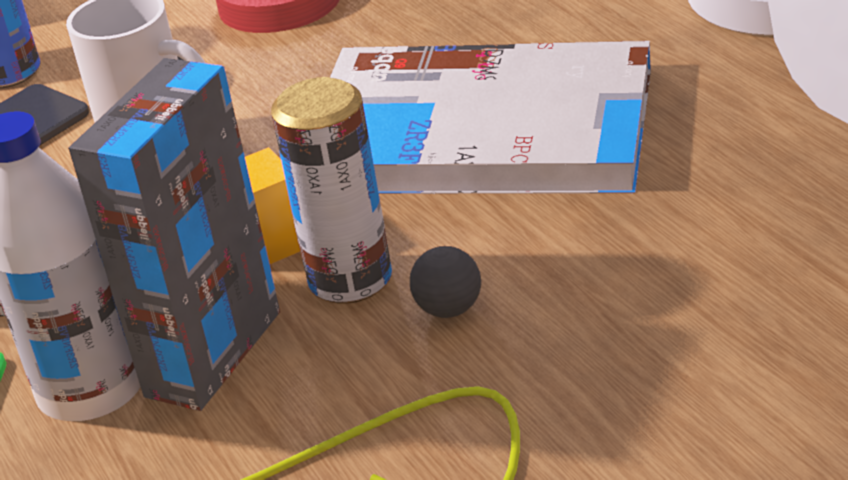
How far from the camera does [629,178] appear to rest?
1.055 metres

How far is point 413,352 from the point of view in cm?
95.9

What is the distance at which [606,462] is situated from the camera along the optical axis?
86.7cm

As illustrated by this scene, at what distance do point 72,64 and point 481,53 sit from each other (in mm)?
339

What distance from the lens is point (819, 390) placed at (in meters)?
0.890

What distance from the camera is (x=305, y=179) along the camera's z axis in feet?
3.112

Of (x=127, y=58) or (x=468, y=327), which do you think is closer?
(x=468, y=327)

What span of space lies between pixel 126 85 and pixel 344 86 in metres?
0.218

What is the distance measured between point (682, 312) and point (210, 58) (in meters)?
0.485

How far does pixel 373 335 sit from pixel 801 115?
0.343 meters

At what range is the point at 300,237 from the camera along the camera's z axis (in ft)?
3.235

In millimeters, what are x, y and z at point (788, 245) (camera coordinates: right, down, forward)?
(221, 3, 996)

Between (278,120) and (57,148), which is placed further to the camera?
(57,148)

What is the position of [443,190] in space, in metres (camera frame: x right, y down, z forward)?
(0.013, -0.033, 1.087)

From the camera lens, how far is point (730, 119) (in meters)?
1.115

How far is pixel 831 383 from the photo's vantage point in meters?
0.894

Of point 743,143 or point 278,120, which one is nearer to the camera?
point 278,120
